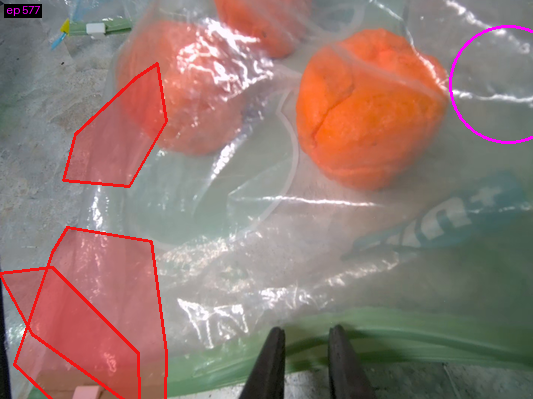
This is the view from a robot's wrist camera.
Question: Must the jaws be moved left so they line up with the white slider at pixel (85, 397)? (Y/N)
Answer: Y

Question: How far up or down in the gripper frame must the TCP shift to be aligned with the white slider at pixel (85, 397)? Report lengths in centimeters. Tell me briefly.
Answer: Looks like 4.1 centimetres down.

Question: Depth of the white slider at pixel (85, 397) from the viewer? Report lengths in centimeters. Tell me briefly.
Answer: 11.5 centimetres from the camera.

